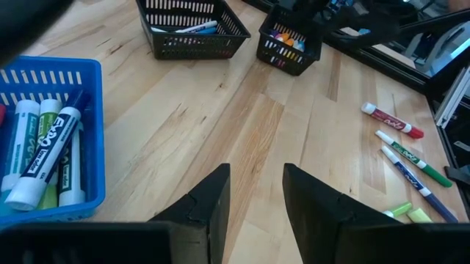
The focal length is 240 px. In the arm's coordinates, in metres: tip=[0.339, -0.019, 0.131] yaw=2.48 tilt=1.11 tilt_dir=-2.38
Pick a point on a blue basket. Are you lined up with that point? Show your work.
Blue basket: pixel (38, 78)
Where the gripper would land if lowered vertically: (204, 259)
Error right in the image ≈ -0.182 m
Error up in the image ≈ 0.131 m
Image right, in the arm's axes = (cos(yaw), sin(yaw)) = (cos(2.48), sin(2.48)) = (-0.789, 0.614)
Image up, in the arm's axes = (-sin(yaw), cos(yaw)) = (-0.614, -0.789)
Move = error right × image right + error up × image up = -0.182 × (-0.789, 0.614) + 0.131 × (-0.614, -0.789) = (0.063, -0.215) m
Goal = tip + move = (0.339, -0.019) + (0.063, -0.215) = (0.402, -0.234) m
Distance to move = √(0.063² + (-0.215)²) = 0.224 m
Lined up (within 0.02 m)? 0.224 ≥ 0.02, so no
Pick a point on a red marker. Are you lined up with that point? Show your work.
Red marker: pixel (369, 109)
Where the gripper would land if lowered vertically: (204, 259)
Error right in the image ≈ 0.272 m
Error up in the image ≈ 0.263 m
Image right, in the arm's axes = (cos(yaw), sin(yaw)) = (cos(2.48), sin(2.48)) = (-0.789, 0.614)
Image up, in the arm's axes = (-sin(yaw), cos(yaw)) = (-0.614, -0.789)
Move = error right × image right + error up × image up = 0.272 × (-0.789, 0.614) + 0.263 × (-0.614, -0.789) = (-0.376, -0.040) m
Goal = tip + move = (0.339, -0.019) + (-0.376, -0.040) = (-0.037, -0.059) m
Distance to move = √((-0.376)² + (-0.040)²) = 0.378 m
Lined up (within 0.02 m)? 0.378 ≥ 0.02, so no
